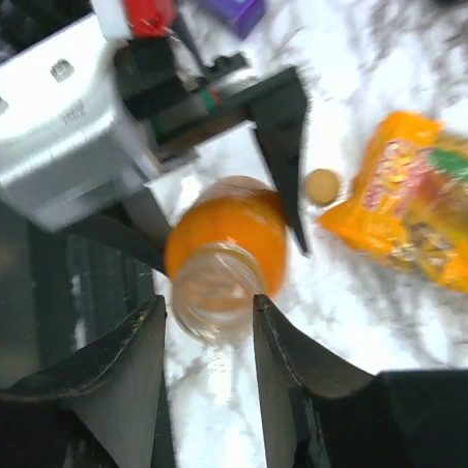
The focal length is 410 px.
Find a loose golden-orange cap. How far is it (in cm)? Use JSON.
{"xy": [322, 186], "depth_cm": 43.9}
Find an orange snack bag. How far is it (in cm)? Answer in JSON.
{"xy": [440, 217], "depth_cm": 36.1}
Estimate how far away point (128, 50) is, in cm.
10.2
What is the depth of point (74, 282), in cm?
49.9
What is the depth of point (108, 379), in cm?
7.7
